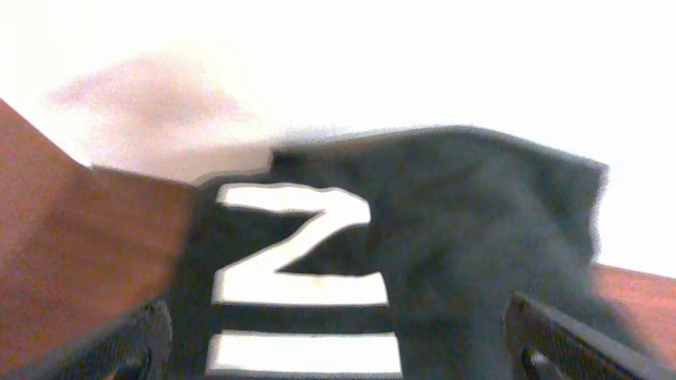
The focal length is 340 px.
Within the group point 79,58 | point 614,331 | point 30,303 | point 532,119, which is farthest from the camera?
point 30,303

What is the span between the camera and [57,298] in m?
0.32

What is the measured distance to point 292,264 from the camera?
16.6cm

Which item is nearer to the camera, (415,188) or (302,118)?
(415,188)

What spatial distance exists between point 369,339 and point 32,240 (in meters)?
0.40

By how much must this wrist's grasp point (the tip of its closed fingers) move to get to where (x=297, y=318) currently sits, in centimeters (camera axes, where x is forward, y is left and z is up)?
(6.0, 1.8, -2.4)

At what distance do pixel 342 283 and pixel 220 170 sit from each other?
22.9cm

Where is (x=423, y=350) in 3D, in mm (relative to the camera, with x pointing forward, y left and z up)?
(140, -34, -66)

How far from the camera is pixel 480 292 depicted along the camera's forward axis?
0.14 meters

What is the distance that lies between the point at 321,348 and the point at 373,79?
149 mm

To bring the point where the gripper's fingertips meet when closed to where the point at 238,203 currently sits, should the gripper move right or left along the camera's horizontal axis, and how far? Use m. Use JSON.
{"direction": "left", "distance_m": 0.052}

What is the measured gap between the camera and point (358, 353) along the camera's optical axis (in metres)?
0.15

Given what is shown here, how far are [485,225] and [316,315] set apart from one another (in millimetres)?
88

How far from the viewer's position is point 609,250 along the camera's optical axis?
0.29m

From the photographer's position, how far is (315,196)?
18.0 centimetres

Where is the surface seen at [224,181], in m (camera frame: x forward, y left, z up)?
(0.193, 0.065, 0.005)

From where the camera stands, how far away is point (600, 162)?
0.21 m

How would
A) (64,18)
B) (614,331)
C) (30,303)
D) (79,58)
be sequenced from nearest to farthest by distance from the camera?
(614,331), (64,18), (79,58), (30,303)

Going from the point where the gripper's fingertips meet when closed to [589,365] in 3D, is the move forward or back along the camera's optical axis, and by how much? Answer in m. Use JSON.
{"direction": "back", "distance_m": 0.031}

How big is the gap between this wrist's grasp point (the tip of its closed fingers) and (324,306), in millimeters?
64

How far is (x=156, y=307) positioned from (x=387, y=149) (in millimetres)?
145

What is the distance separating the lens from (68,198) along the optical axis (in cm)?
38.7

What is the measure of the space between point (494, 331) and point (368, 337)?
0.169 feet

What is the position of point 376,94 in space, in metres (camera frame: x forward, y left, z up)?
(0.213, -0.023, 0.060)

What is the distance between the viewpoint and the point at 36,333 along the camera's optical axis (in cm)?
30.6

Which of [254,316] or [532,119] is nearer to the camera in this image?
[254,316]

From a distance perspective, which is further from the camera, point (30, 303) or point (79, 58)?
point (30, 303)
